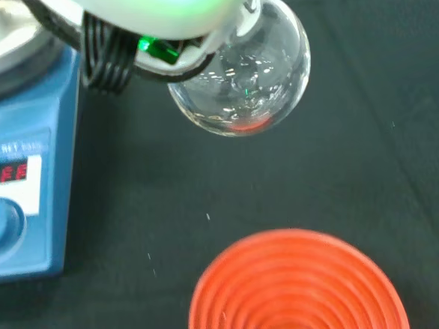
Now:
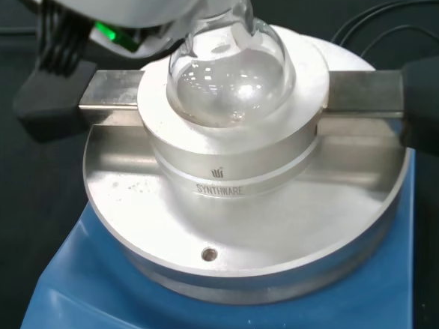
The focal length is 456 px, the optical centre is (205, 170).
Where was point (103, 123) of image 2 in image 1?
out of view
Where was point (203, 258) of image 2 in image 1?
out of view
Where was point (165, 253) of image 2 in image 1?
out of view
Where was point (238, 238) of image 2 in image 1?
out of view
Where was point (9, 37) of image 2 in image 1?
out of view
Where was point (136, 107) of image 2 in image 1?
out of view
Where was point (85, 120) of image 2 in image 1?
out of view
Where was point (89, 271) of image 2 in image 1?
out of view
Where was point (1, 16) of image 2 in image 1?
out of view
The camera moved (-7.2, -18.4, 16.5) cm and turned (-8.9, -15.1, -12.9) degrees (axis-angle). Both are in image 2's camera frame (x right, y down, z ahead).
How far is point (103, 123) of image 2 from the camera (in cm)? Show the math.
Same point in image 1: out of view, so can't triangulate
Depth by eye ~ 20.8 cm
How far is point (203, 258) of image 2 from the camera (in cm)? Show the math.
Same point in image 1: out of view, so can't triangulate
Depth by eye ~ 17.4 cm
